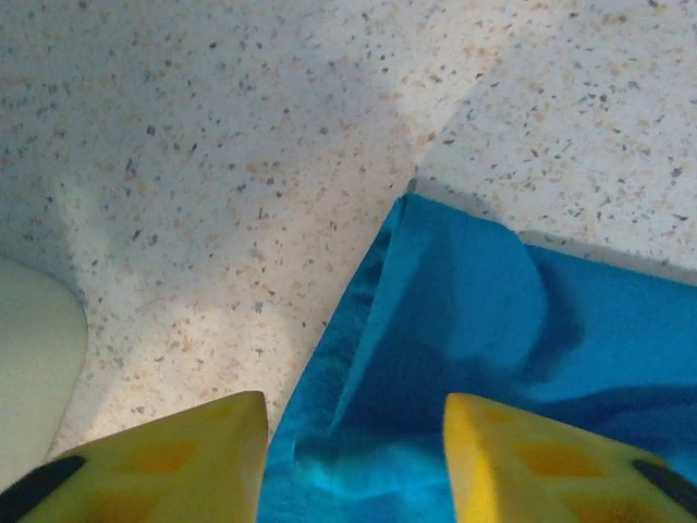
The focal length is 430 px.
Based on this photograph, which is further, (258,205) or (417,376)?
(258,205)

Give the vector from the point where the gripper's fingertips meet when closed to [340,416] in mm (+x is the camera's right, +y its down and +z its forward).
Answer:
(-4, 13, 36)

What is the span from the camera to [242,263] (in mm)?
151

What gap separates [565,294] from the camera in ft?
0.452

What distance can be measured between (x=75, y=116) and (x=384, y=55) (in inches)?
4.68

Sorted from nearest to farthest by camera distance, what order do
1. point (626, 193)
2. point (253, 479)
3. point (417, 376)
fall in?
1. point (253, 479)
2. point (417, 376)
3. point (626, 193)

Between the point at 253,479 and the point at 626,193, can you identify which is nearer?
the point at 253,479

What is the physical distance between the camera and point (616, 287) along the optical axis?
0.456 feet

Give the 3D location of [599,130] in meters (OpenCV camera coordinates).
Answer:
(0.092, -0.048, 0.153)

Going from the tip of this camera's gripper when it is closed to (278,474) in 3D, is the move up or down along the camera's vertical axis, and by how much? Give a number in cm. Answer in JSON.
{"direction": "down", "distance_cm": 3.6}

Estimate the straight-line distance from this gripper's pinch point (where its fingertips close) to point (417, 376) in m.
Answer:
0.042

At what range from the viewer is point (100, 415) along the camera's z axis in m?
0.146

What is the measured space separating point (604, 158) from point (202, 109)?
0.149 meters

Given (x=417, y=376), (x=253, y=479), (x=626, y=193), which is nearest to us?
(x=253, y=479)

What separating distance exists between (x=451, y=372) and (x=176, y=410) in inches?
3.70

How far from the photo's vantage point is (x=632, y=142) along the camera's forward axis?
0.152 meters

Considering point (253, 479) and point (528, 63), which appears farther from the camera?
point (528, 63)

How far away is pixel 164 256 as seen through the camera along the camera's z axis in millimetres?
152

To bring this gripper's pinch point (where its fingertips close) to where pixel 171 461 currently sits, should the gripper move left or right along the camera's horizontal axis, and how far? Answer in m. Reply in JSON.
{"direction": "left", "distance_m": 0.030}

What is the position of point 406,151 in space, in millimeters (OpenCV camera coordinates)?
(21, -39, 154)

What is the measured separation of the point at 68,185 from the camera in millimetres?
155

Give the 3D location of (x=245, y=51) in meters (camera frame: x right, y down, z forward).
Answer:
(-0.039, -0.079, 0.160)

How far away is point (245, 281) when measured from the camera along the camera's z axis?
0.492 feet

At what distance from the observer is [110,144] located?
0.157 metres

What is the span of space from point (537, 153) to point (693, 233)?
0.200 ft

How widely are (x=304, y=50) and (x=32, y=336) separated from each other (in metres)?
0.132

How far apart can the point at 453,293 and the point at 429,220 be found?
0.079 ft
